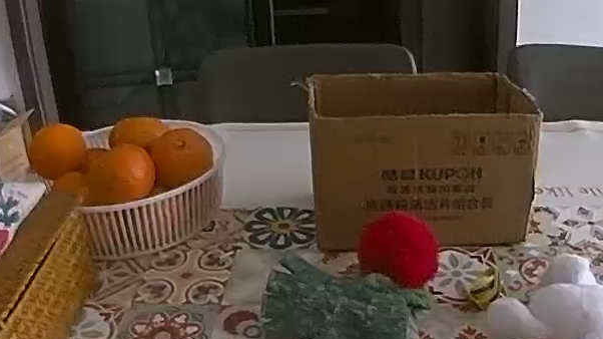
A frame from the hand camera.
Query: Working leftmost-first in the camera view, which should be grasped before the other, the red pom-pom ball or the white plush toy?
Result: the red pom-pom ball
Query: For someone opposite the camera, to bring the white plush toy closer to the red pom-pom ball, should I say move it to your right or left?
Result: right
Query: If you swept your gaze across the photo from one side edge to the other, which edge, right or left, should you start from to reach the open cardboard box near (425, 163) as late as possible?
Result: left
